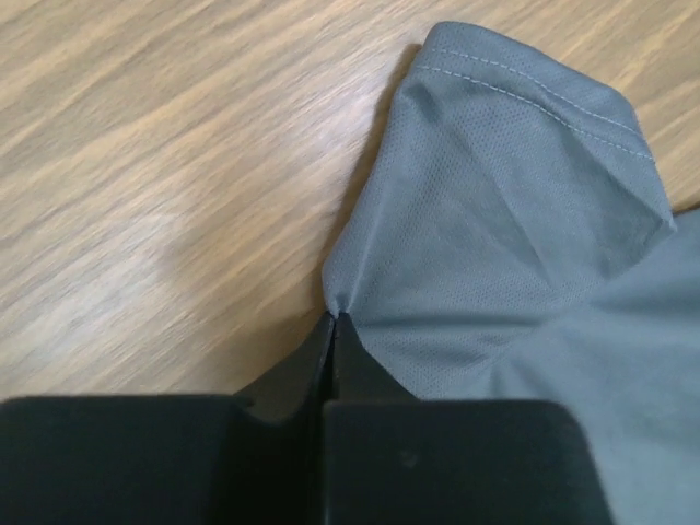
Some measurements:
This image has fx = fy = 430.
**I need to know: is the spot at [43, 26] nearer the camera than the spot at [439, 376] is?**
Yes

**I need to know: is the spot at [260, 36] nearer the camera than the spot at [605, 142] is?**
Yes

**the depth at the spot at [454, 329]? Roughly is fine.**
6in

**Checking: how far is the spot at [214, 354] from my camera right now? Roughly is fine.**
6in

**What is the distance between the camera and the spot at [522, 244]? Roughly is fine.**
6in

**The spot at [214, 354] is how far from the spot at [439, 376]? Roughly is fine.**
3in

